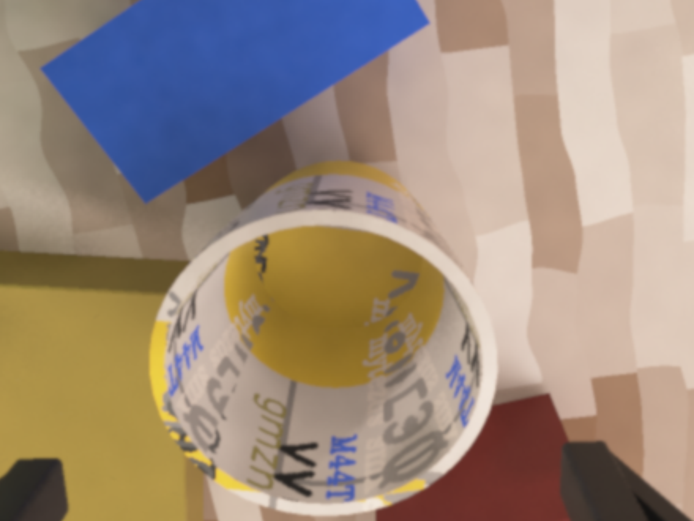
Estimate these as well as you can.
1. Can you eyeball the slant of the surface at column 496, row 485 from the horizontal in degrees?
90
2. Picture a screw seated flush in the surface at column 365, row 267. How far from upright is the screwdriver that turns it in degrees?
0
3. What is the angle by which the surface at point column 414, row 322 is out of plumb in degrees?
9
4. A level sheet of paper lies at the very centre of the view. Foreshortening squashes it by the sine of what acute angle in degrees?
67
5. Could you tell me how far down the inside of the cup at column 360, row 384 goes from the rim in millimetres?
56
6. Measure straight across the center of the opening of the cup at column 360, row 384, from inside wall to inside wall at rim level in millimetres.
55
